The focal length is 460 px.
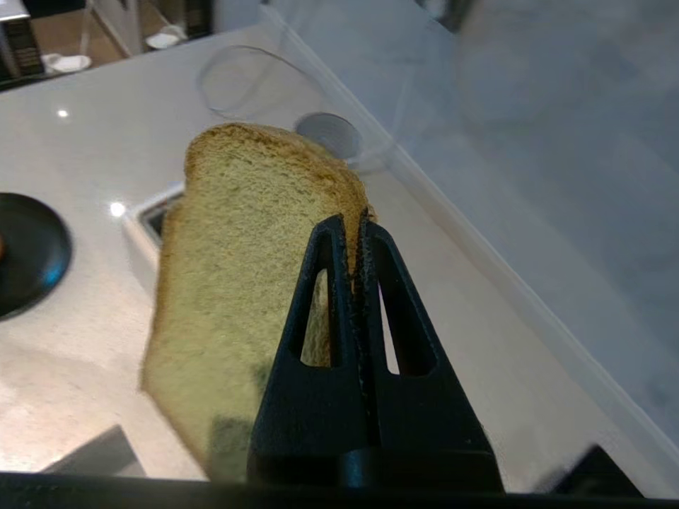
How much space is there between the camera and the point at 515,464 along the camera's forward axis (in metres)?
0.650

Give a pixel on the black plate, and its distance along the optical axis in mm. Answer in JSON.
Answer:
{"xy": [41, 247], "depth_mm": 604}

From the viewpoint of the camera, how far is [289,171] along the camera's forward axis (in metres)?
0.130

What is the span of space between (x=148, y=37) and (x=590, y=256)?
79.73 inches

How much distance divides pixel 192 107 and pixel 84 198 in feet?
0.859

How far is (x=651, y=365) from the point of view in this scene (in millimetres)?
650

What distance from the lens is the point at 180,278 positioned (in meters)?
0.169

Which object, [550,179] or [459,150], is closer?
[550,179]

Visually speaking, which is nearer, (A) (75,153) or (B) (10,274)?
(B) (10,274)

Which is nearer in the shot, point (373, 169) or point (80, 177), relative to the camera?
point (80, 177)

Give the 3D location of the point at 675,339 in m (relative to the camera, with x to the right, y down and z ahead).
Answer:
(0.426, 0.109, 0.607)

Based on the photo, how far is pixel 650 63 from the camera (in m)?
0.495

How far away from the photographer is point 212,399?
0.542ft

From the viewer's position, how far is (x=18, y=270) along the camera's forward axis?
0.585 m

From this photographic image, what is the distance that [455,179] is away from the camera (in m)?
0.769

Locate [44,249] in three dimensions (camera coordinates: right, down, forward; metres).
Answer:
(-0.409, -0.007, 0.603)

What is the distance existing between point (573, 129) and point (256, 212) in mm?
563

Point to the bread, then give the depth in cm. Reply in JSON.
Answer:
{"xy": [247, 283], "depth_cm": 14.8}

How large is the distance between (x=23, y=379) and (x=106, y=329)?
4.34 inches
